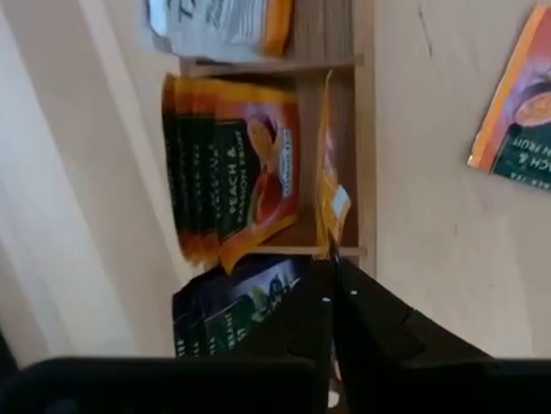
line length the surface at (65,336) to the surface at (244,115) (centimetres): 21
lens-to-surface at (4,257) distance (centimetres): 27
the surface at (65,336) z-depth (centimetres): 27
nearest to cam (the surface at (367,301)|the surface at (299,109)): surface at (367,301)
